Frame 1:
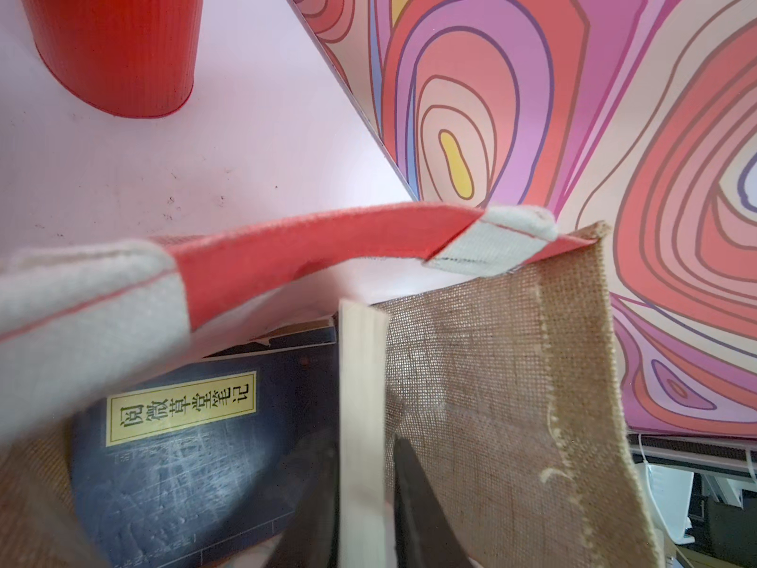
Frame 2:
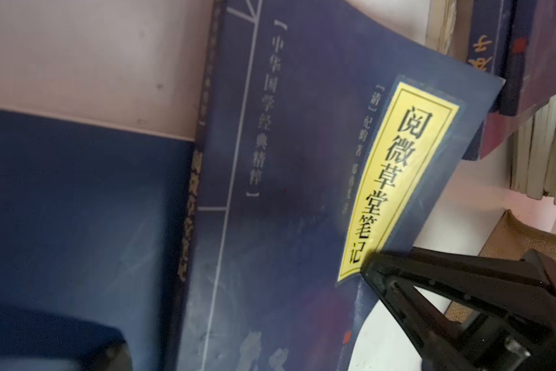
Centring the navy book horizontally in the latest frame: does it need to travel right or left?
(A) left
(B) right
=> (A)
